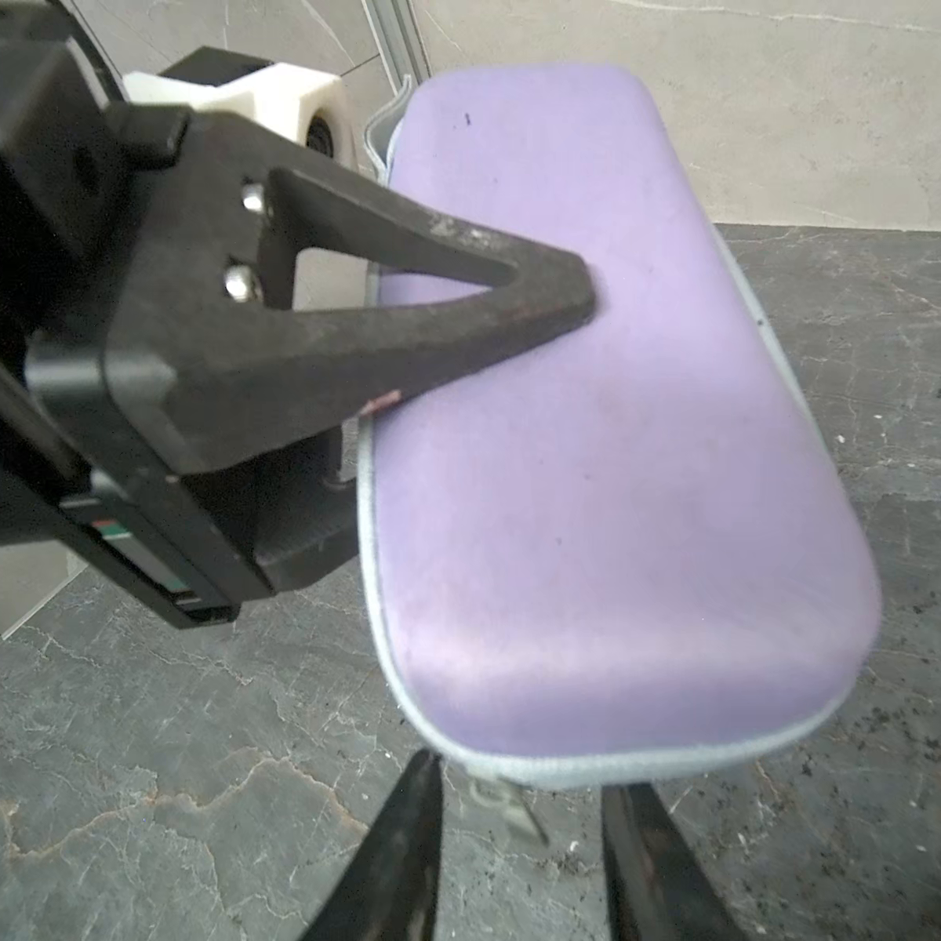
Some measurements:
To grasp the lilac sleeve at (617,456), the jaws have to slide right.
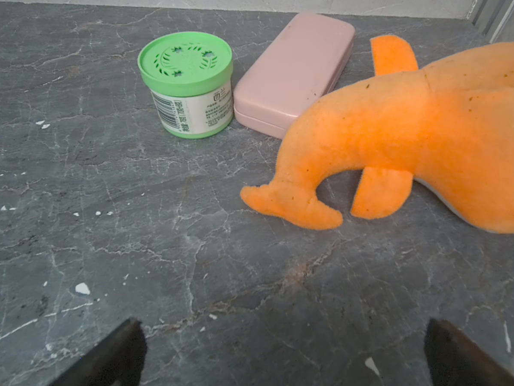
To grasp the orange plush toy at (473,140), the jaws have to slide right.
